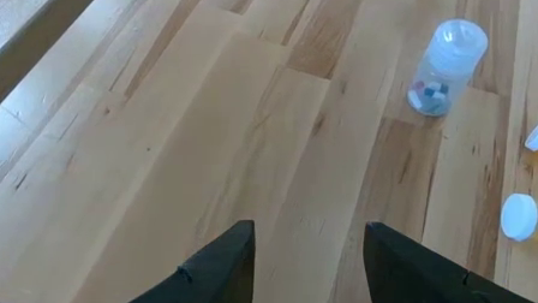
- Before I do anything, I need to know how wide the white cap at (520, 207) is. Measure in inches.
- 0.8 in.
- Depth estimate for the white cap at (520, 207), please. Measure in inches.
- 8.9 in.
